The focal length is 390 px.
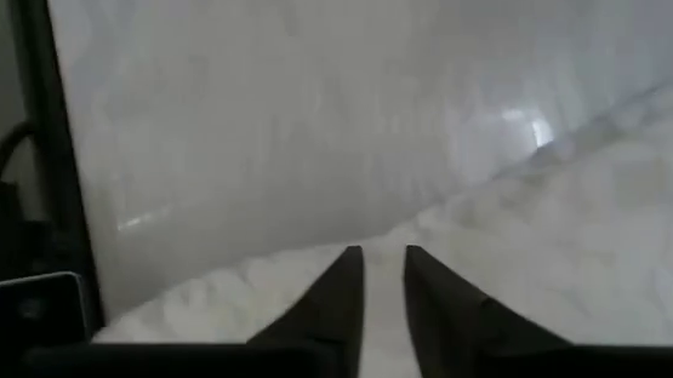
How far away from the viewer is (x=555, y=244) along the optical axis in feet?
0.451

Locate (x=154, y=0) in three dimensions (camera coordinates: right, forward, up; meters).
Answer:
(-0.081, 0.177, 0.084)

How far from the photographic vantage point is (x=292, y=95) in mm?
162

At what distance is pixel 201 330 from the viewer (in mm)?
155

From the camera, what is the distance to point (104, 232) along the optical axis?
0.178 meters

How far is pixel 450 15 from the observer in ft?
0.492

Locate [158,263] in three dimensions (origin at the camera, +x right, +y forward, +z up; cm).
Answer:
(-7.8, 17.2, -3.3)

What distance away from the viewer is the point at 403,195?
0.151m

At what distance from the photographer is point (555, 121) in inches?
5.48

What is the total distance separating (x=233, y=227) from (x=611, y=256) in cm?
14.3

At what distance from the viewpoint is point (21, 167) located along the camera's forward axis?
0.178 m

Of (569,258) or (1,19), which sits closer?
(569,258)

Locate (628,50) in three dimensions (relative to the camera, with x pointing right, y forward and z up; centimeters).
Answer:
(10.2, 13.5, 4.8)

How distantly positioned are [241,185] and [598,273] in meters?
0.138

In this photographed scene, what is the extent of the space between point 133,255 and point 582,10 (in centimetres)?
20.4

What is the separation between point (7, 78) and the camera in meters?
0.191

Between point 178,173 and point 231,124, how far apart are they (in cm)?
3.2

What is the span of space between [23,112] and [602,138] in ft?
0.814

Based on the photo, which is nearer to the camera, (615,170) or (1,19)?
(615,170)
